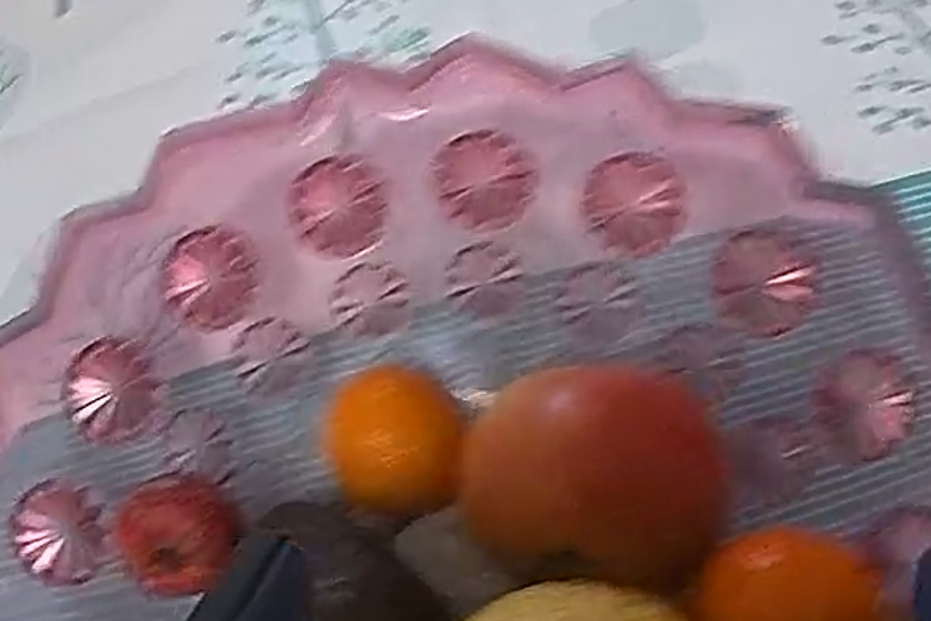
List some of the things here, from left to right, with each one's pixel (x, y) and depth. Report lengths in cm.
1. red apple: [177, 535]; 22.3 cm
2. orange tangerine: [391, 437]; 24.6 cm
3. red apple: [615, 475]; 21.4 cm

